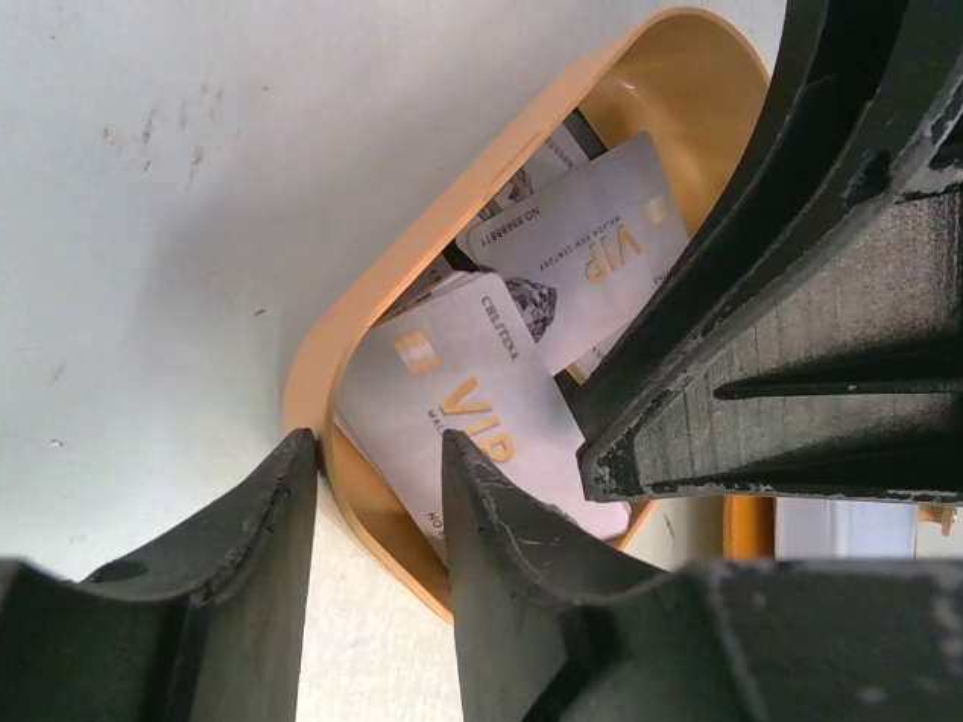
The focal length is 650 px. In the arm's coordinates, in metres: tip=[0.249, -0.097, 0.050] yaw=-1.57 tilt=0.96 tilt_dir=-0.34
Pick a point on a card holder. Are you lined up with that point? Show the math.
Card holder: at (670, 84)
Going straight down, the gripper lands at: (314, 429)
Offset right in the picture ~ 0.121 m
Offset up in the picture ~ 0.114 m
Picture right, in the arm's axes = (cos(yaw), sin(yaw)) = (cos(-1.57), sin(-1.57)) = (0.001, -1.000)
Picture up, in the arm's axes = (-sin(yaw), cos(yaw)) = (1.000, 0.001)
Move = offset right * picture right + offset up * picture up = 0.121 * (0.001, -1.000) + 0.114 * (1.000, 0.001) = (0.114, -0.121) m
Goal = tip + move = (0.249, -0.097) + (0.114, -0.121) = (0.363, -0.218) m
Distance to move = sqrt(0.114**2 + (-0.121)**2) = 0.166 m
Lined up (within 0.02 m)? 0.166 >= 0.02, so no
